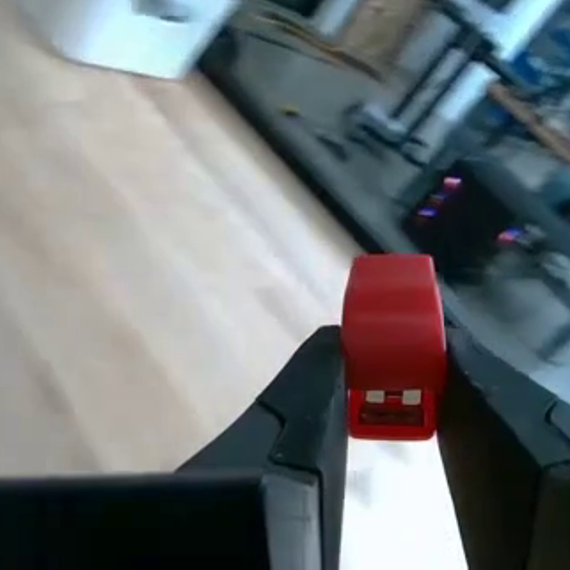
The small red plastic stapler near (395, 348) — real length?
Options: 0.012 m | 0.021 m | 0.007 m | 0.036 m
0.036 m
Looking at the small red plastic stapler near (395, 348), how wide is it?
0.017 m
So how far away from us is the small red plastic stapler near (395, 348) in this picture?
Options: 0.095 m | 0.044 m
0.095 m
